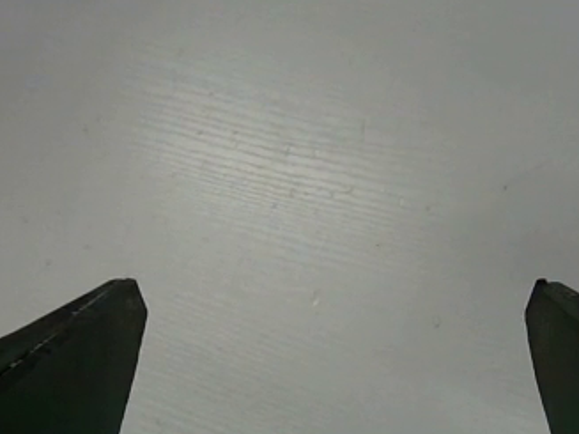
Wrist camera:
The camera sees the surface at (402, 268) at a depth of 12 inches.
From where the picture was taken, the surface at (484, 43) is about 13 inches away.
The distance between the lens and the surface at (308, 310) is 12 inches.
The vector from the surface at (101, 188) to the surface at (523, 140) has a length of 8 inches.
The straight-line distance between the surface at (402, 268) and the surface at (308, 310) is 2 inches.
